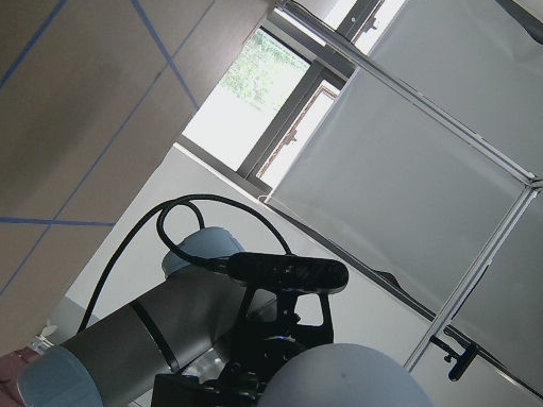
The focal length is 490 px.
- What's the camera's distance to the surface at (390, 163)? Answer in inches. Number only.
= 103
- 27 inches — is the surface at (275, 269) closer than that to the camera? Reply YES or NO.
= YES
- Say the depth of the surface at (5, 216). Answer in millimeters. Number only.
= 809
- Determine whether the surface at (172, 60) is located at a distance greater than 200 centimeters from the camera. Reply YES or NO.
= NO
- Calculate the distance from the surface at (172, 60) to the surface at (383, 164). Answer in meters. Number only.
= 1.78
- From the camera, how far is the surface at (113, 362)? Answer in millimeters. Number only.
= 416
